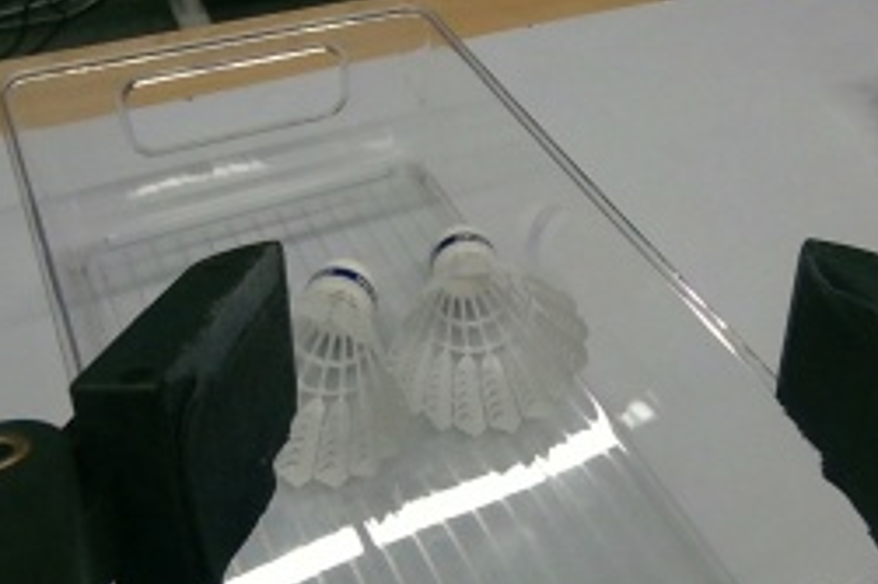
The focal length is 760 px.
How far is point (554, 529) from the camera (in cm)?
24.3
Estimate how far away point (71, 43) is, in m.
1.593
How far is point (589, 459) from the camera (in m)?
0.261
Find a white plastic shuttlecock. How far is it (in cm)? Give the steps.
Pixel: (487, 354)
Opposite edges: (428, 419), (531, 277)
Size in the image = √((531 − 428)² + (419 − 277)²) = 175 px
Real size ≈ 6.1 cm
Distance from the camera = focal length × real size ÷ size in the image = 760 × 6.1 ÷ 175 = 26.5 cm
